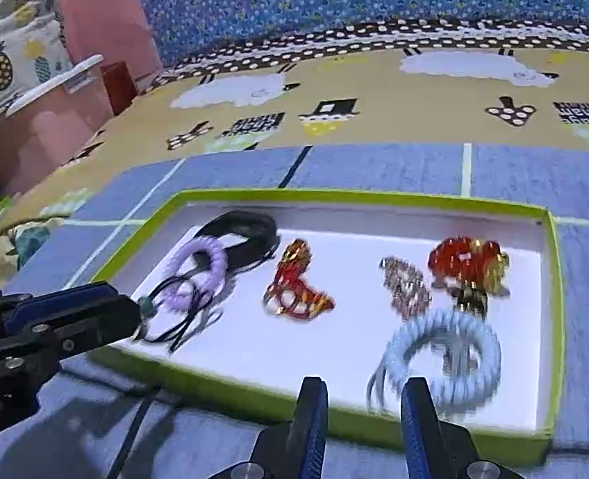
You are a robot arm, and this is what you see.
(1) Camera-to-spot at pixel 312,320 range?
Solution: The camera is 23.6 centimetres from the spot at pixel 312,320.
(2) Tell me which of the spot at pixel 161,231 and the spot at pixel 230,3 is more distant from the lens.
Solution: The spot at pixel 230,3, by depth.
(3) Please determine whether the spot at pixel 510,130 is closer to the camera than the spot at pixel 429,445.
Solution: no
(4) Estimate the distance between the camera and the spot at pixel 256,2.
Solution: I'd say 126.4 centimetres.
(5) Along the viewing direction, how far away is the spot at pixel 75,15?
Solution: Approximately 137.5 centimetres.
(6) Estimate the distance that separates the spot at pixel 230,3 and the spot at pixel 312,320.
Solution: They're about 136.7 centimetres apart.
